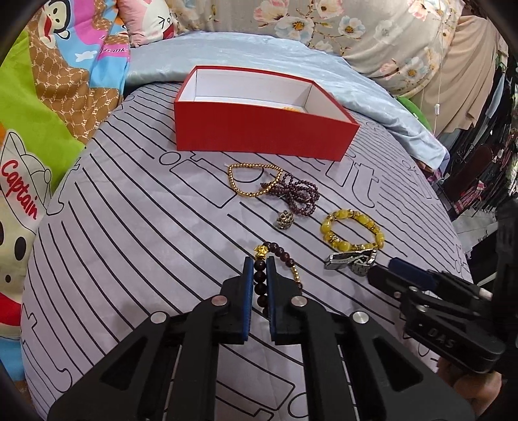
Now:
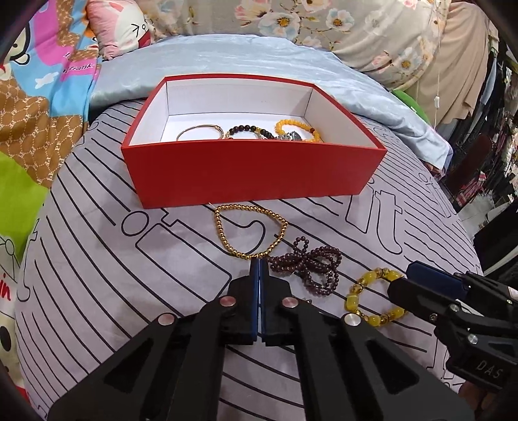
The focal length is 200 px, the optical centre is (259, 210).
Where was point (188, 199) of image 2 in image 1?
[211, 146]
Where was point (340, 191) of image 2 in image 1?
[324, 156]
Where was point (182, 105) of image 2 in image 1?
[207, 89]
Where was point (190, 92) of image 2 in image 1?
[214, 79]
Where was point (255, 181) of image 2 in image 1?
[259, 137]
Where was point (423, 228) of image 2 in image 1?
[399, 198]
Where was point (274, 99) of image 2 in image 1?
[280, 90]
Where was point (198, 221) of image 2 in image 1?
[217, 160]
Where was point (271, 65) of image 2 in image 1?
[282, 65]
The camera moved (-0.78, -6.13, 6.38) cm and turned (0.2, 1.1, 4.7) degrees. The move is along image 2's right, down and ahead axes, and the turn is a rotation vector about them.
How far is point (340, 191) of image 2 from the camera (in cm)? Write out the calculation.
Same point in image 1: (324, 156)
Lens distortion: too large to triangulate
Estimated depth ≈ 19.7 cm
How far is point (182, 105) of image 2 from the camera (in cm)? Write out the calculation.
Same point in image 1: (207, 89)
Lens distortion: too large to triangulate
Estimated depth ≈ 24.9 cm
